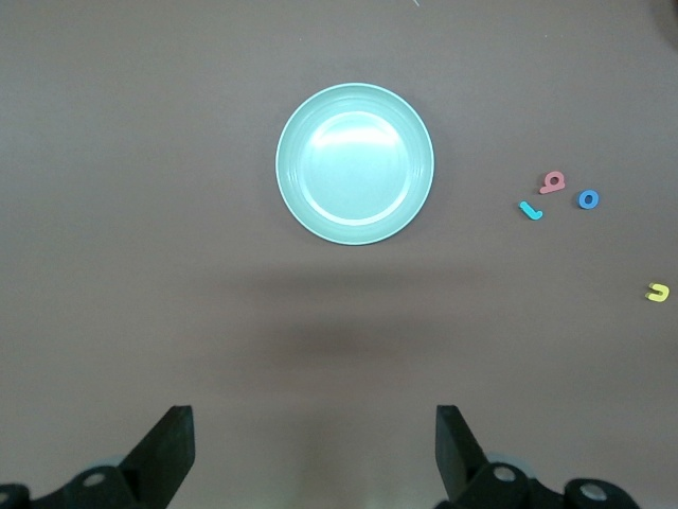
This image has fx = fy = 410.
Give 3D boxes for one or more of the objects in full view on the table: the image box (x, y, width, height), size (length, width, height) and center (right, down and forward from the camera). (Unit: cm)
light turquoise plate: [276, 84, 158, 161]; [19.3, 19.2, 2.0]; [2.0, -11.3, 52.8] cm

